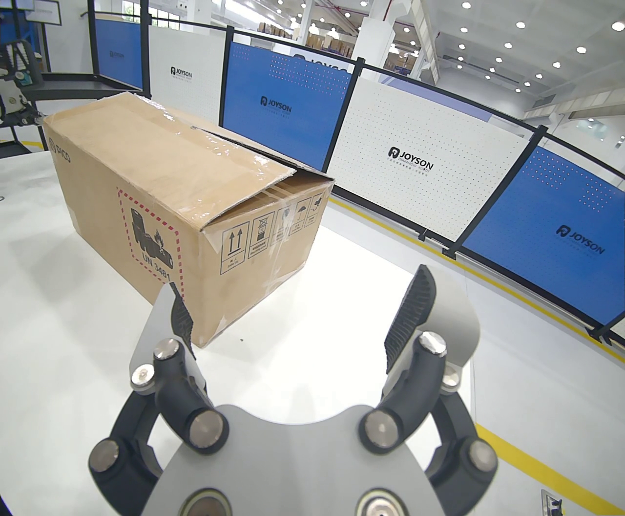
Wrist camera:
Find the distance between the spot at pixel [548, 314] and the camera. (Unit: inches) 75.6
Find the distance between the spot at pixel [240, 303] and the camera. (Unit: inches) 11.8
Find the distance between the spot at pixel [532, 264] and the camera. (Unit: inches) 78.5
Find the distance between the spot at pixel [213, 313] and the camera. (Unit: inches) 10.1
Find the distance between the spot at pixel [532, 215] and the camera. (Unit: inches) 72.5
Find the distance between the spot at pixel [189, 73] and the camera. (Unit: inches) 101.5
